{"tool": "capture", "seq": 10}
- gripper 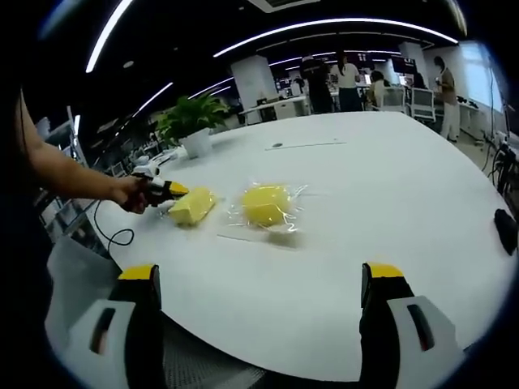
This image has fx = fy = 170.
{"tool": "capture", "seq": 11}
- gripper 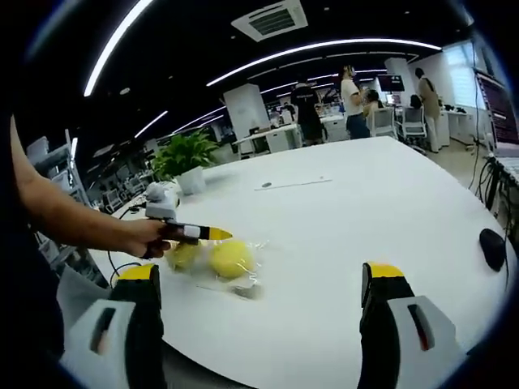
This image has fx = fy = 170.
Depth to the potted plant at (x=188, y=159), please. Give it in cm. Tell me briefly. Close to 79.9 cm.
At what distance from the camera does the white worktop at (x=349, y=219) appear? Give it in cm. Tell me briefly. Around 33.9 cm.
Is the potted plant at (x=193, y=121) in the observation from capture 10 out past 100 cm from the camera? no
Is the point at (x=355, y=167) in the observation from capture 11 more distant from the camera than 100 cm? no
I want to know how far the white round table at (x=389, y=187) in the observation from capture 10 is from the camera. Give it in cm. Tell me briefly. Close to 26.1 cm.
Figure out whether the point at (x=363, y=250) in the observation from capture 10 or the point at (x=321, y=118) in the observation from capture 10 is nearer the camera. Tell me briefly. The point at (x=363, y=250) in the observation from capture 10 is closest.
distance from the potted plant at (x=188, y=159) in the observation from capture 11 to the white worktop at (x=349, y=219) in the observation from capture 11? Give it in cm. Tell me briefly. My estimate is 75.9 cm.
